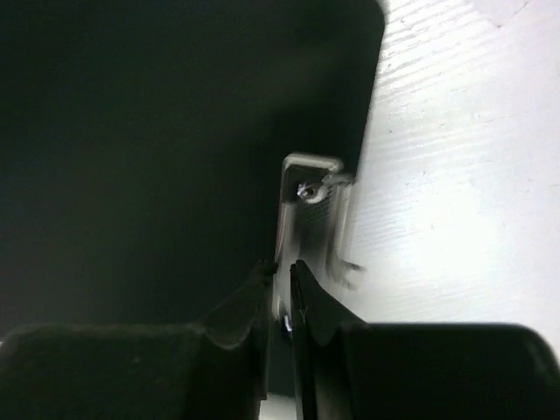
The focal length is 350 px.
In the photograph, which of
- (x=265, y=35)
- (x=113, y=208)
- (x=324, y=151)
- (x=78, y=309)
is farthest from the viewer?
(x=78, y=309)

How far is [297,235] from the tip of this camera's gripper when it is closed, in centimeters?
2.2

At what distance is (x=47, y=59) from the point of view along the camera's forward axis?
141 mm

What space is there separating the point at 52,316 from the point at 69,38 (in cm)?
16.3

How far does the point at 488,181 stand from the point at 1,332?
295 mm

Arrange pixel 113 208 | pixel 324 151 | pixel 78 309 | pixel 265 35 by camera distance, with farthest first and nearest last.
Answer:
pixel 78 309
pixel 113 208
pixel 324 151
pixel 265 35

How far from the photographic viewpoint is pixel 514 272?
16.9 centimetres

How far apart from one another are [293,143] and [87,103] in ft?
0.30

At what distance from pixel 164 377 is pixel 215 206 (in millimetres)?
137

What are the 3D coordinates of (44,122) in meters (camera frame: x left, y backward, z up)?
(0.109, -0.154, 0.041)

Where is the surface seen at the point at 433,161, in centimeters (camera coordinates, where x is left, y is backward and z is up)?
(-6.6, -15.2, 2.3)

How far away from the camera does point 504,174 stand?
15.1 centimetres

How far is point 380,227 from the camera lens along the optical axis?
16.8cm

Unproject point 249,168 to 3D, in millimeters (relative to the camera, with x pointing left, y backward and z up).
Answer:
(16, -156, 20)

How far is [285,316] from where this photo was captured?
6.65 inches

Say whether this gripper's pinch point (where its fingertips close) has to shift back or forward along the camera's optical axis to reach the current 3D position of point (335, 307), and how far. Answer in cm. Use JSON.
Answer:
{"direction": "back", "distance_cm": 5.7}

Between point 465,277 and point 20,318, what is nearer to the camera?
point 465,277

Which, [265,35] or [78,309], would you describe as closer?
[265,35]

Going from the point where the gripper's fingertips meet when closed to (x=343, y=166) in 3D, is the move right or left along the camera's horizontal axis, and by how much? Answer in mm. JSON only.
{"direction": "right", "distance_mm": 28}

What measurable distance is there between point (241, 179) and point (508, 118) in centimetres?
11.7

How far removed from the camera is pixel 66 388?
0.101ft

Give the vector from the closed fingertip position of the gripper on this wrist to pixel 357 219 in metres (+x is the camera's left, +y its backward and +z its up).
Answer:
(-0.038, -0.019, 0.020)

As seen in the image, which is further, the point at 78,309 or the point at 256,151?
the point at 78,309

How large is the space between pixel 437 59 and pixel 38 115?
17.3cm

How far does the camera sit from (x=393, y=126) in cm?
14.8

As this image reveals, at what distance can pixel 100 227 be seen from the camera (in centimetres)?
17.7

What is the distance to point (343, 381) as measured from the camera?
0.03 meters
